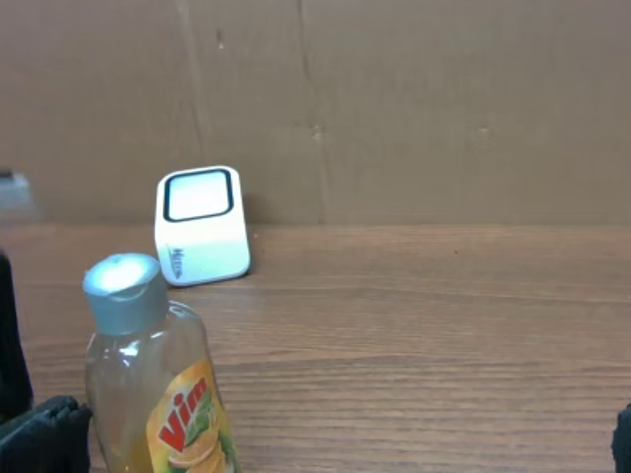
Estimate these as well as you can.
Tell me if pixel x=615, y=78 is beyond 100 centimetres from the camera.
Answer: no
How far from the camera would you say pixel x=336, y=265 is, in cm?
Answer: Depth: 56.1 centimetres.
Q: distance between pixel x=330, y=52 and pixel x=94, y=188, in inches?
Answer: Just about 15.2 inches.
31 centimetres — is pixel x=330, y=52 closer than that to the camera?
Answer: no
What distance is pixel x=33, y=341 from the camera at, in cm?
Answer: 49.4 centimetres.
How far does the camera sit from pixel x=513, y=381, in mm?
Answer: That's 363 millimetres.
